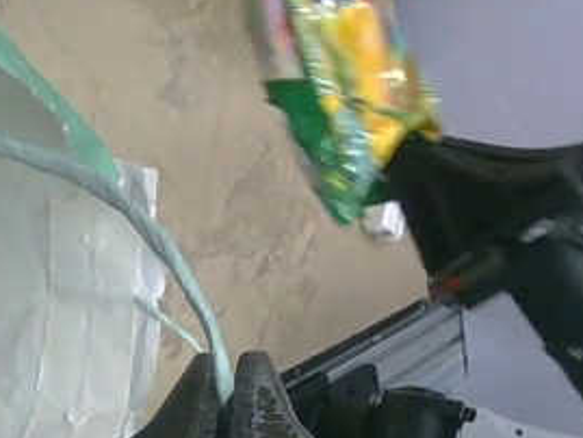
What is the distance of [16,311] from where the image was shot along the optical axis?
0.367 metres

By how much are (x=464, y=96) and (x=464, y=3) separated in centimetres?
10.0

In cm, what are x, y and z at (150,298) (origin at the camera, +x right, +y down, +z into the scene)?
(-6.1, 3.4, 36.2)

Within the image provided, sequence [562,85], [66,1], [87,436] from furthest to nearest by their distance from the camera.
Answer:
[562,85], [66,1], [87,436]

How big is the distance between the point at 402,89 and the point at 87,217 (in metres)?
0.153

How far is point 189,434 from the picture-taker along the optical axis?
10.1cm

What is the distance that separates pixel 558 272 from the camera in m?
0.363

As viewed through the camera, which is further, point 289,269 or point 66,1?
point 289,269

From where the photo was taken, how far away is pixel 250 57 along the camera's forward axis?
712 millimetres

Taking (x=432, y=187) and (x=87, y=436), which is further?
(x=432, y=187)

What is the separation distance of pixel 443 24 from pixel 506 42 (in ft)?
0.247

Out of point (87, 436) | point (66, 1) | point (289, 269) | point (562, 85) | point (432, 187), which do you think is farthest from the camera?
point (562, 85)

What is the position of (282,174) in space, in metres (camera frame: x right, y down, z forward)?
(-0.008, -0.039, 0.744)

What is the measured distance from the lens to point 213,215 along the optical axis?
0.669 meters

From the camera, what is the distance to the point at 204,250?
66.1 cm

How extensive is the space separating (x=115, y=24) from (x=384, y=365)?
44.5 cm

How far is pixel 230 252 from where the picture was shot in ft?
2.246

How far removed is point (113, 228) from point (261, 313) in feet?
1.205

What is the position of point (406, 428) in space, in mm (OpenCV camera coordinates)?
(90, 165, 665)

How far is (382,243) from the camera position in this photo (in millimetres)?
873

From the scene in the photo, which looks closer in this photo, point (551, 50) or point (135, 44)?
point (135, 44)

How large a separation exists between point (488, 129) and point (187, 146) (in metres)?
0.400

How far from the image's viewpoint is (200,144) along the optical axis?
2.166 ft
